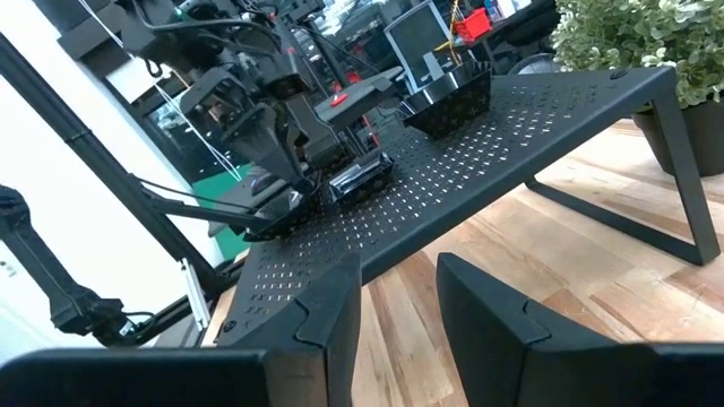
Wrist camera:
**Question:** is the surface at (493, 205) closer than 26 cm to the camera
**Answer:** No

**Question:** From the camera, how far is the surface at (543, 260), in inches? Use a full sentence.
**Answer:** From the lens, the surface at (543, 260) is about 14.1 in away.

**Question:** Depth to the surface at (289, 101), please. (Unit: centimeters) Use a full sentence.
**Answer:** From the lens, the surface at (289, 101) is about 43.2 cm away.

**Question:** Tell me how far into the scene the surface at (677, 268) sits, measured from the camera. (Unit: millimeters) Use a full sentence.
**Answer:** From where the picture was taken, the surface at (677, 268) is about 276 mm away.

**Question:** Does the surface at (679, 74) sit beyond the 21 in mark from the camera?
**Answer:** No

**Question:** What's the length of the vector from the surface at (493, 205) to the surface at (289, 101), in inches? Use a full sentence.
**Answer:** Between the surface at (493, 205) and the surface at (289, 101), the distance is 11.6 in.

